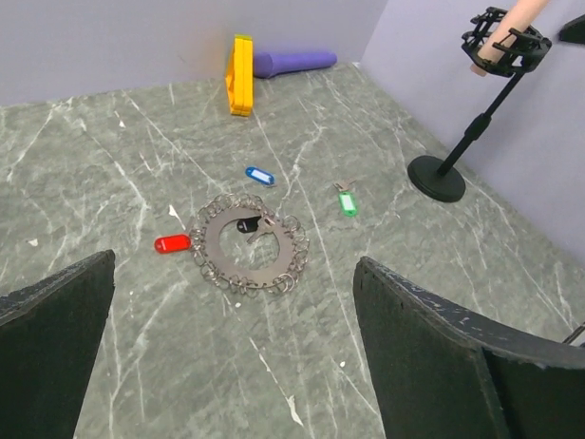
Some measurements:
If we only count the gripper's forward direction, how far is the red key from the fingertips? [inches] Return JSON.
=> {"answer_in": 8.9}
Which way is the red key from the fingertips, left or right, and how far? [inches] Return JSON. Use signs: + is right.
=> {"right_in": -3.7}
